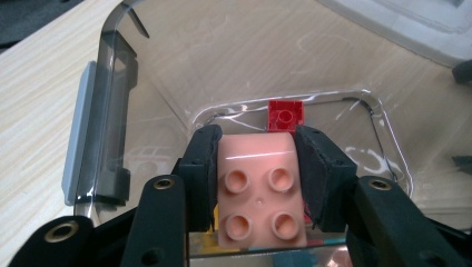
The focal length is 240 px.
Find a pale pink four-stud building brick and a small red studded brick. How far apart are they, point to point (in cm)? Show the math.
Pale pink four-stud building brick: pixel (258, 193), depth ≈ 8.8 cm
Small red studded brick: pixel (286, 116), depth ≈ 22.1 cm
Difference in the image plane ≈ 5.3 cm
Depth difference = 22.1 - 8.8 = 13.3 cm
Distance = √(difference in the image plane² + depth difference²) = √(5.3² + 13.3²) = 14.3 cm
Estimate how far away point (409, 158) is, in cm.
22.4
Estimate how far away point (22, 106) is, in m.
0.284
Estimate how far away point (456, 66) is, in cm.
24.7
